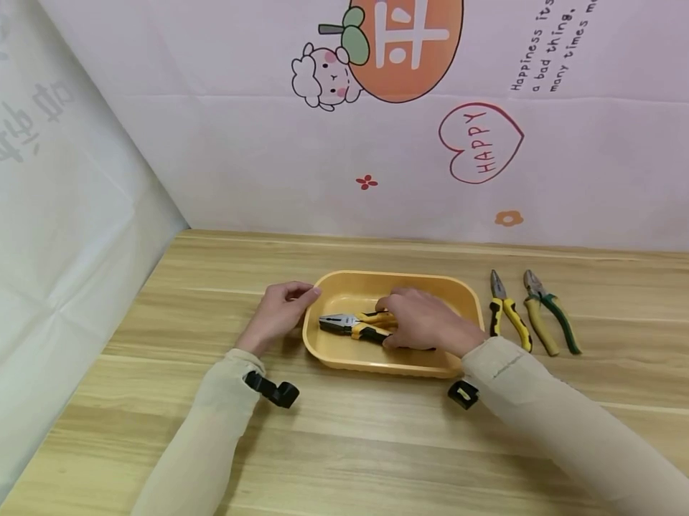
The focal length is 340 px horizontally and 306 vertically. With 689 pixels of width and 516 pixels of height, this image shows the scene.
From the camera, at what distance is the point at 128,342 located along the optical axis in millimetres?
540

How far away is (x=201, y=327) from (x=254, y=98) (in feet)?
1.286

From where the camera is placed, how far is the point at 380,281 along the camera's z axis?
55.3 cm

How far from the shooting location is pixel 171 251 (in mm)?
672

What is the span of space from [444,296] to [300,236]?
31.0cm

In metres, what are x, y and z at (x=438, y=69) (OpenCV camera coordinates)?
(0.111, -0.249, 0.403)

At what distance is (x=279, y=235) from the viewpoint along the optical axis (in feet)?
2.278

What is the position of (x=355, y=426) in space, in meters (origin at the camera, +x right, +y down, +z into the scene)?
(0.015, 0.242, 0.442)

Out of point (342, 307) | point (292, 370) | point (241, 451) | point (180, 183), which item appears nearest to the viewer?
point (241, 451)

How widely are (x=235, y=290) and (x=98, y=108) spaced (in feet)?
1.167

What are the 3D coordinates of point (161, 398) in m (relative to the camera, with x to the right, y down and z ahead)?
(-0.255, 0.217, 0.476)

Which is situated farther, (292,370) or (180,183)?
(180,183)

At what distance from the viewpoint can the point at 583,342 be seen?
0.505 meters

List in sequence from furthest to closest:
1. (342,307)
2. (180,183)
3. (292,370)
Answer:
(180,183), (342,307), (292,370)

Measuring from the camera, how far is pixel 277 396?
1.323ft

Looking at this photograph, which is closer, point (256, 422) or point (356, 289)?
point (256, 422)

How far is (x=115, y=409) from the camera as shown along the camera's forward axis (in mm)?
465

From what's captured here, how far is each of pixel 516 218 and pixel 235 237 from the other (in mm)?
530

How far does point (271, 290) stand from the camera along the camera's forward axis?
0.478 meters

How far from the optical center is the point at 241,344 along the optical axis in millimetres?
419

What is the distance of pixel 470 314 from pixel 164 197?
1.953ft

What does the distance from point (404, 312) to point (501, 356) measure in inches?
4.69
